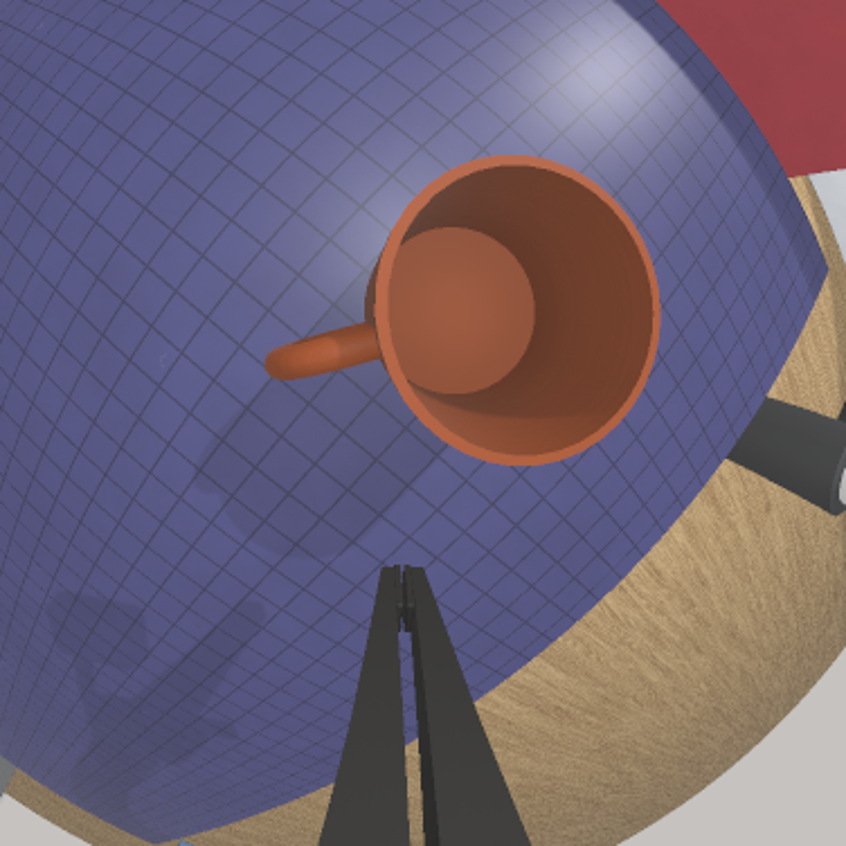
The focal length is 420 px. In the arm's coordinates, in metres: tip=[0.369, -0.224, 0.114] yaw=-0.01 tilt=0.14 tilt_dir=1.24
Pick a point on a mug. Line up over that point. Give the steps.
Mug: at (505, 311)
Where the gripper would land: (381, 472)
Offset right in the image ≈ 0.054 m
Offset up in the image ≈ 0.080 m
Image right, in the arm's axes = (cos(yaw), sin(yaw)) = (cos(-0.01), sin(-0.01)) = (1.000, -0.010)
Image up, in the arm's axes = (-sin(yaw), cos(yaw)) = (0.010, 1.000)
Move = offset right · image right + offset up · image up = 0.054 · (1.000, -0.010) + 0.080 · (0.010, 1.000) = (0.055, 0.079) m
Target = tip + move = (0.369, -0.224) + (0.055, 0.079) = (0.424, -0.145) m
Length of the move = √(0.055² + 0.079²) = 0.096 m
Lined up to begin with (within 0.02 m)? 0.096 ≥ 0.02, so no
